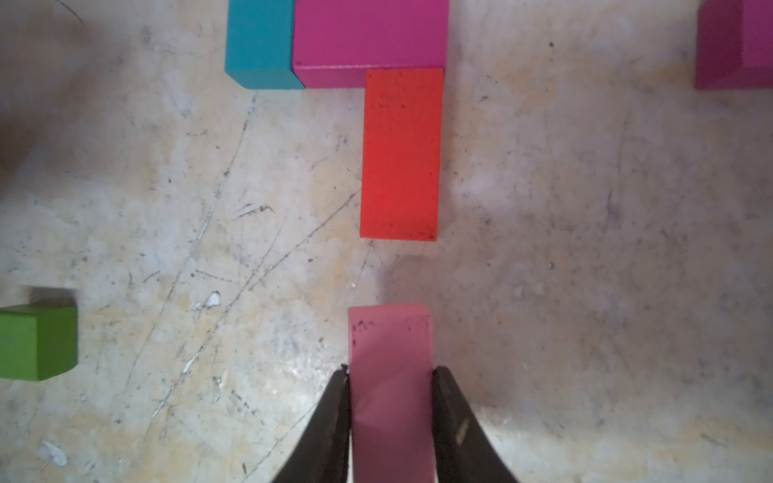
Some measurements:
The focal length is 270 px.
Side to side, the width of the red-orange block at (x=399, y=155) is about 29 mm.
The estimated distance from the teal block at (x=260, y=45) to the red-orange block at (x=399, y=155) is 71 mm.
